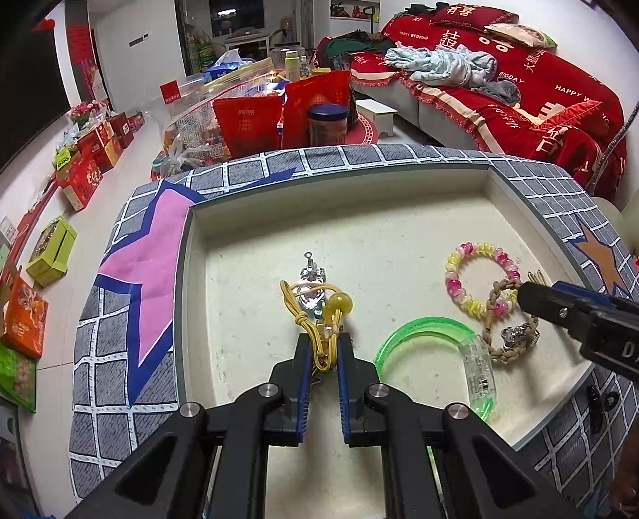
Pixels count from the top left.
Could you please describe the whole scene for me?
Black gripper jaws extend over a shallow tray holding several pieces of jewelry on a patterned tablecloth. Behind it are packaged goods and a sofa covered in red fabric. More colorful boxes and packages line the left side of the room.
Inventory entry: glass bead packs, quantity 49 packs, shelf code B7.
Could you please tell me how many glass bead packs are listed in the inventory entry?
49 packs
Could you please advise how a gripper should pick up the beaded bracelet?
Gently, without pulling on the beads.
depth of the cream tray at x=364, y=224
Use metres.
0.20
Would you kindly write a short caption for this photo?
A two-jawed gripper reaches over a shallow tray of bracelets in a living room.
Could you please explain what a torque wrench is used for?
It tightens a bolt or nut to a specific torque.
